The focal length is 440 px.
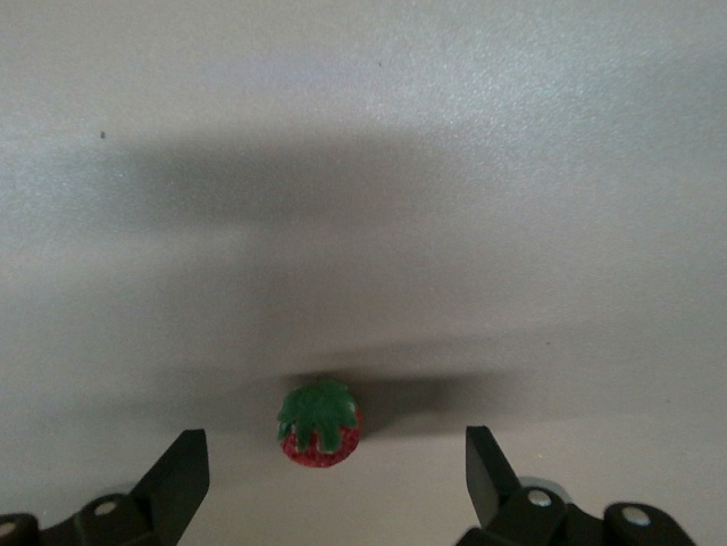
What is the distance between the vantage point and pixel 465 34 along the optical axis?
137mm

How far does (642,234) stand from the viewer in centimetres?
15.4

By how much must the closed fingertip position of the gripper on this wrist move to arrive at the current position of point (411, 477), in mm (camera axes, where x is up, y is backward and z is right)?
(-27, -24, 30)

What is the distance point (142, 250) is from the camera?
161 mm

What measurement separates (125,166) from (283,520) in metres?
0.161

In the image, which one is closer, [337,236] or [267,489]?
[337,236]

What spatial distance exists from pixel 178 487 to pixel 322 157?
111mm

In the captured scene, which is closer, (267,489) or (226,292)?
(226,292)

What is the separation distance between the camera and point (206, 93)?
14.5cm

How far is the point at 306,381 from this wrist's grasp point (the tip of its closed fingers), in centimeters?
2.5

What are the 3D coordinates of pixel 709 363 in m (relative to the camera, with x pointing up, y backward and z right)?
(-0.034, -0.167, 0.132)

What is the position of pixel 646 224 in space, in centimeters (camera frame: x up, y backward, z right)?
(1.8, -15.2, 9.8)

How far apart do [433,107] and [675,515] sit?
7.81 inches

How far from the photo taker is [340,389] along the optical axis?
170mm

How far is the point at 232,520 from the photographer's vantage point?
0.197 meters

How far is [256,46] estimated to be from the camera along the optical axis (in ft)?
0.459

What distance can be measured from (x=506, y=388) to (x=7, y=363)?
20.1cm

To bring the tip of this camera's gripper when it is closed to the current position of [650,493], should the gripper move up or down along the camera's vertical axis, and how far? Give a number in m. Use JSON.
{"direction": "down", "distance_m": 0.033}

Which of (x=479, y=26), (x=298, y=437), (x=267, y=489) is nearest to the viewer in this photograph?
(x=479, y=26)

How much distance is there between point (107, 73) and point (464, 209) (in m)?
0.128

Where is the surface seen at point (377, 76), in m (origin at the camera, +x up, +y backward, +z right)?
(0.064, -0.142, 0.004)

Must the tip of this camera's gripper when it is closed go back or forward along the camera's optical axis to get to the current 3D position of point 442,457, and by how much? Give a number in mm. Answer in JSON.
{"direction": "forward", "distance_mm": 20}

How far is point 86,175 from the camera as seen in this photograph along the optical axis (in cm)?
15.4

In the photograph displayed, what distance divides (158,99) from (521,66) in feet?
0.392

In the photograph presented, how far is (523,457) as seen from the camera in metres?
0.182

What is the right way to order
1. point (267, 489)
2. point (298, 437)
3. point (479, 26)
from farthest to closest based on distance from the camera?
point (267, 489), point (298, 437), point (479, 26)
